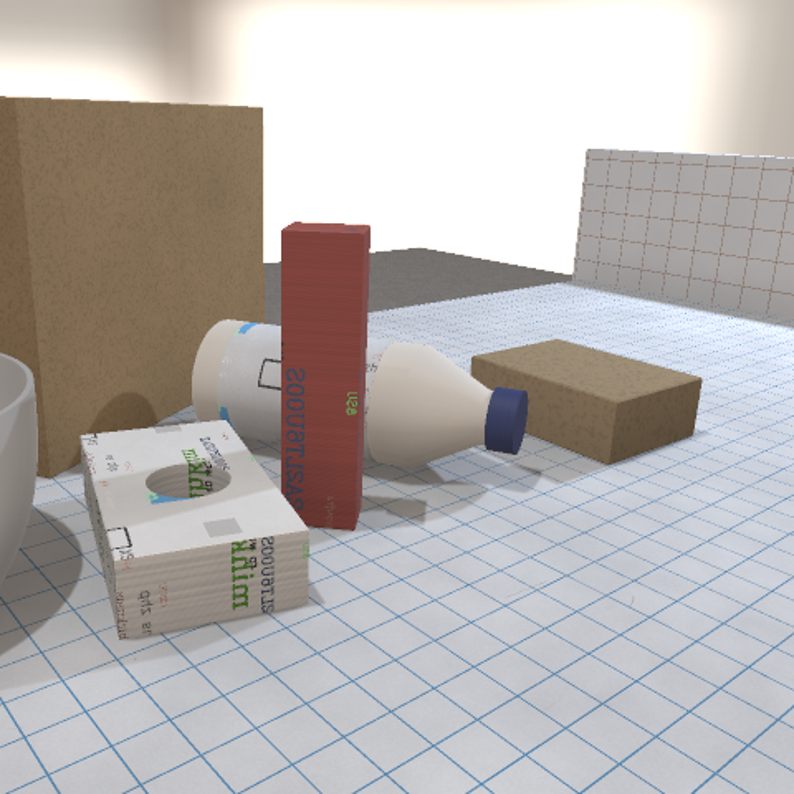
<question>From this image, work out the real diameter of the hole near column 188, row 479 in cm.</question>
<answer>3.2</answer>
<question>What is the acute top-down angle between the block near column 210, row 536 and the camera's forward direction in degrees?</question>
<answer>26</answer>
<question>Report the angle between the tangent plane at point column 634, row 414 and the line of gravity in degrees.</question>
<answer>0</answer>
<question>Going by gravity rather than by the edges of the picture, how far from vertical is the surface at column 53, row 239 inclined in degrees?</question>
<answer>0</answer>
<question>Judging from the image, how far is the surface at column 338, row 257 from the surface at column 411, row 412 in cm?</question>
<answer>9.5</answer>
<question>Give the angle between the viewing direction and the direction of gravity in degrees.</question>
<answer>72</answer>
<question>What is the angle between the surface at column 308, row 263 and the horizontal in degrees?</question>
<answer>90</answer>
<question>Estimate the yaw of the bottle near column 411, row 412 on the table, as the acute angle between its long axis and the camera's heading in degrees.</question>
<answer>71</answer>
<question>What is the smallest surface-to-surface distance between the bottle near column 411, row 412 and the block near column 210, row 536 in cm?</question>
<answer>2.6</answer>
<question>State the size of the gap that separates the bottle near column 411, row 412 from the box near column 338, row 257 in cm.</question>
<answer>2.8</answer>
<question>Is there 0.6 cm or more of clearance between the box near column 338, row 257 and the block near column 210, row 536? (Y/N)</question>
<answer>Y.</answer>
